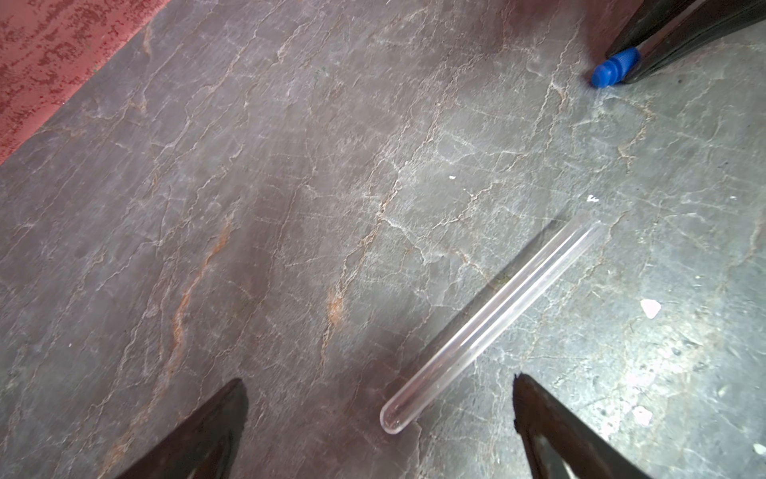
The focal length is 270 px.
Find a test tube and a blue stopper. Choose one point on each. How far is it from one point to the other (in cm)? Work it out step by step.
Test tube: pixel (581, 232), depth ≈ 15.2 cm
Blue stopper: pixel (610, 72), depth ≈ 16.3 cm
Gap in the image plane ≈ 9.5 cm
Depth gap = 16.3 - 15.2 = 1.1 cm
Straight-line distance = sqrt(gap in the image plane^2 + depth gap^2) = sqrt(9.5^2 + 1.1^2) = 9.6 cm
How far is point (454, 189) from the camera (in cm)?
17.4
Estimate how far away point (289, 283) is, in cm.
17.8
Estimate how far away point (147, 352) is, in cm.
18.4
